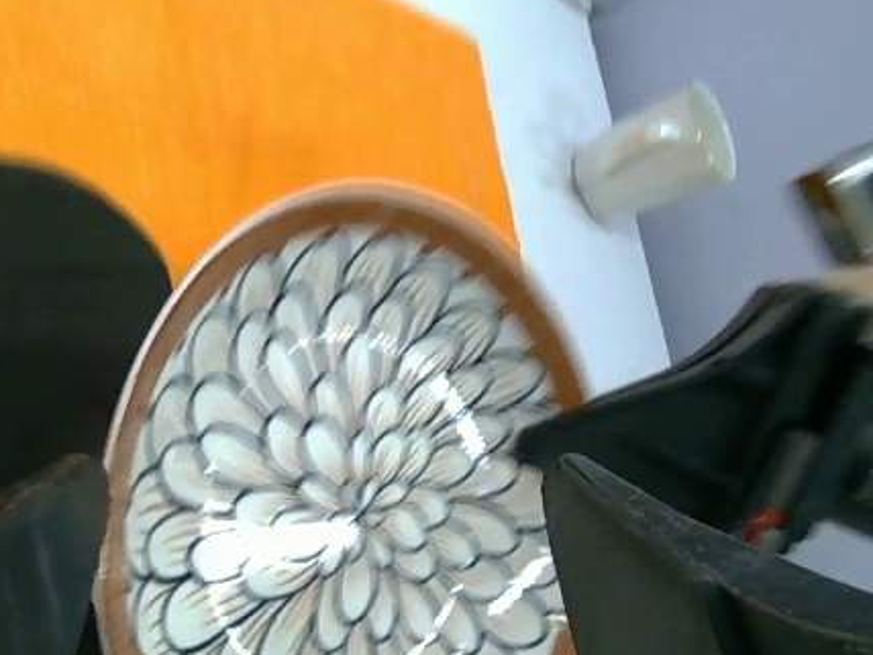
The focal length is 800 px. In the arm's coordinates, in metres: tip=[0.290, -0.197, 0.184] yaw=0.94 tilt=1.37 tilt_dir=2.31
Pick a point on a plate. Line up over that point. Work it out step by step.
Plate: pixel (339, 651)
Going straight down, the gripper lands at: (133, 529)
Gap right in the image: about 0.083 m
Gap up in the image: about -0.024 m
Image right, in the arm's axes = (cos(yaw), sin(yaw)) = (cos(0.94), sin(0.94)) = (0.590, 0.808)
Image up, in the arm's axes = (-sin(yaw), cos(yaw)) = (-0.808, 0.590)
Move = gap right * image right + gap up * image up = 0.083 * (0.590, 0.808) + (-0.024) * (-0.808, 0.590) = (0.068, 0.053) m
New position = tip + move = (0.290, -0.197) + (0.068, 0.053) = (0.358, -0.144) m
Distance to move = sqrt(0.068^2 + 0.053^2) = 0.086 m
Lined up before moving (within 0.02 m)? 0.086 >= 0.02, so no
